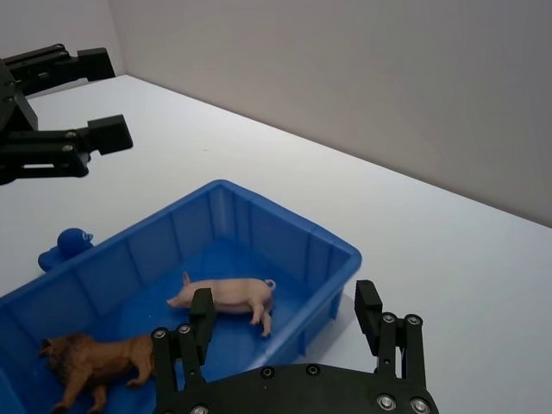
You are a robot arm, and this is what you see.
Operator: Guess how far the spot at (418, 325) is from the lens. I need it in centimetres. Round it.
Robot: 15 centimetres from the camera.
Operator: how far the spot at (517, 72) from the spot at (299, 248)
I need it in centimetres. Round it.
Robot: Roughly 30 centimetres.
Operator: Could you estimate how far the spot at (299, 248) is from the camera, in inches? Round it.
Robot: Depth: 13 inches.
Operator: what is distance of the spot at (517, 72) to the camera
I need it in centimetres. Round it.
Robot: I'd say 36 centimetres.
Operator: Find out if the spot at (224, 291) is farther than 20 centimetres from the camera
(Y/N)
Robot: Y
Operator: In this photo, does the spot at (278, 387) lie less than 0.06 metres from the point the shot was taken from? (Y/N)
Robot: N
